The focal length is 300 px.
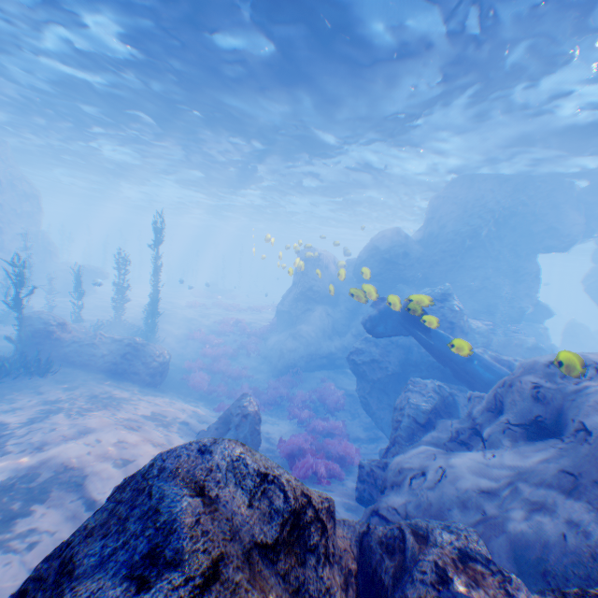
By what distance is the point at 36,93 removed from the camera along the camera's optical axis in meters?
16.0

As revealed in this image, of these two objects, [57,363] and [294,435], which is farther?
[57,363]

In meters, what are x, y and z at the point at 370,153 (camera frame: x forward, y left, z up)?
(18.72, -4.47, 9.10)

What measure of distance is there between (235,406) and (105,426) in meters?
3.59

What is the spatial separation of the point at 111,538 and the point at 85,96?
21.1 meters

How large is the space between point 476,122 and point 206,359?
19649 mm

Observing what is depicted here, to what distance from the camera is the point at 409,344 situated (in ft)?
46.6

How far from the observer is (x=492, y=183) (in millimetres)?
19391

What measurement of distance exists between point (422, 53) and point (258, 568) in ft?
44.9

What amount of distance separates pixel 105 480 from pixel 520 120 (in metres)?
19.1

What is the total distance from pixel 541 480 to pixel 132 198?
52.5 m

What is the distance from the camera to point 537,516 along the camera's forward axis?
4.16 m

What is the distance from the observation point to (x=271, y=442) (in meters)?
11.6

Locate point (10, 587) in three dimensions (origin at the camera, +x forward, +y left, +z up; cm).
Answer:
(347, 334, -334)

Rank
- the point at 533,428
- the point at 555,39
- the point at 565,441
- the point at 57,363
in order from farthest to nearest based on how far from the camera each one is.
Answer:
the point at 57,363
the point at 555,39
the point at 533,428
the point at 565,441

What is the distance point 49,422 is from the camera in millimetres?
7586

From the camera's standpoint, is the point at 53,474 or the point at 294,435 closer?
the point at 53,474

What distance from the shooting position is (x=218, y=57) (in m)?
11.5

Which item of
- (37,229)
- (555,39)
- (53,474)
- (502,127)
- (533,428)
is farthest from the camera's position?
(37,229)

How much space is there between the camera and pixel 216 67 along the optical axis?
12.1m

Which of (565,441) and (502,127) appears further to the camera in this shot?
(502,127)

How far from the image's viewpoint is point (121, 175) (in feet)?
103

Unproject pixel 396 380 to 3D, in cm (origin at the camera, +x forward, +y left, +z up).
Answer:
(1385, -452, -379)
